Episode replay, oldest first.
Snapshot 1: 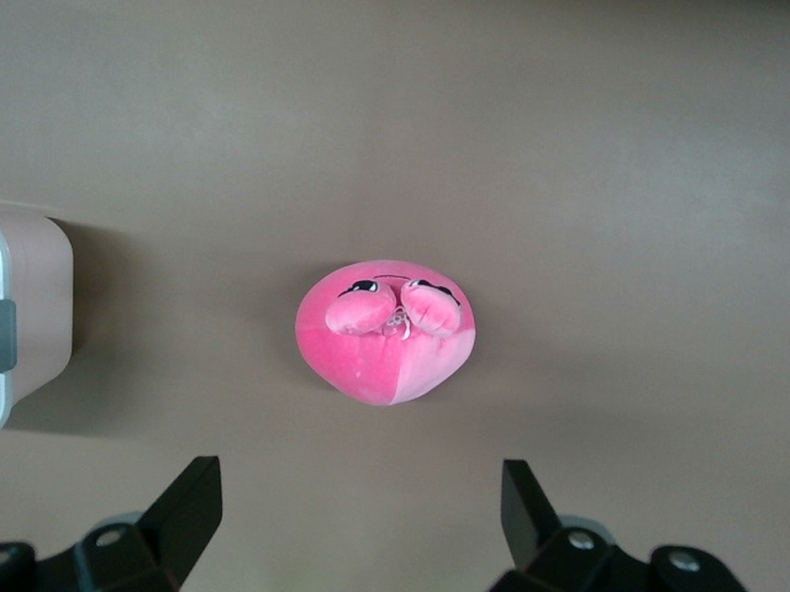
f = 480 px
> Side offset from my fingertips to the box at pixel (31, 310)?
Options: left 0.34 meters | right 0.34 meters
left 0.34 meters
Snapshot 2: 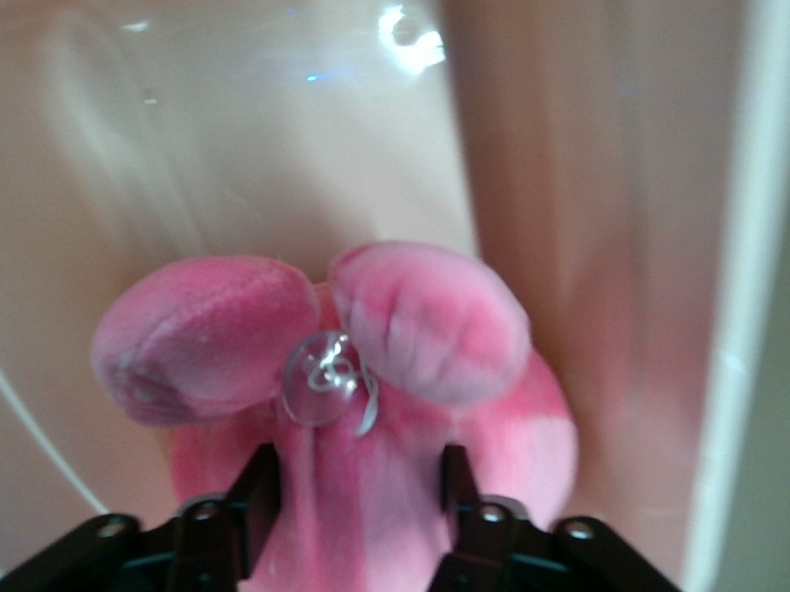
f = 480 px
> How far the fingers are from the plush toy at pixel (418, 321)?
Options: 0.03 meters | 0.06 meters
0.06 meters
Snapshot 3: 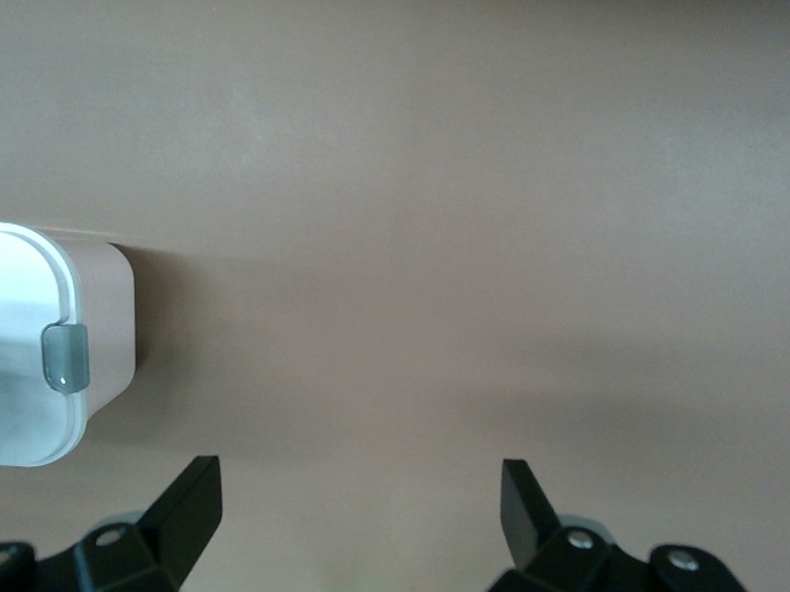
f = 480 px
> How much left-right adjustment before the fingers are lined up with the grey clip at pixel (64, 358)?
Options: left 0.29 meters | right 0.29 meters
left 0.29 meters
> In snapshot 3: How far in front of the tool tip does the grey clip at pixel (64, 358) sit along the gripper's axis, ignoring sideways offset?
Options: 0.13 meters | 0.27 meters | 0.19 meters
0.27 meters
